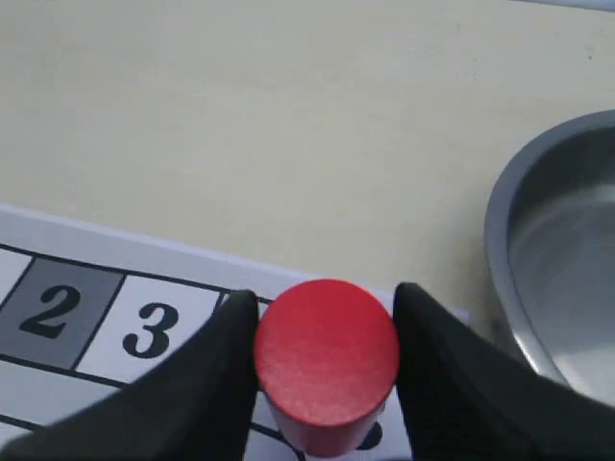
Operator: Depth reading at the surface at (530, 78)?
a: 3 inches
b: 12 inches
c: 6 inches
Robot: b
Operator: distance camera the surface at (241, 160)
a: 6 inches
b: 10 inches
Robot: b
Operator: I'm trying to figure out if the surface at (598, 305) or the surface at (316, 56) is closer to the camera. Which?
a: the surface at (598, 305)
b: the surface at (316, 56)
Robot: a
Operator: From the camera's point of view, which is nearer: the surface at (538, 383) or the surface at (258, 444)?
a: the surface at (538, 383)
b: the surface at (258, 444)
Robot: a
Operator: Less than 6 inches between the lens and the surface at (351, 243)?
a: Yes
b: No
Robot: b
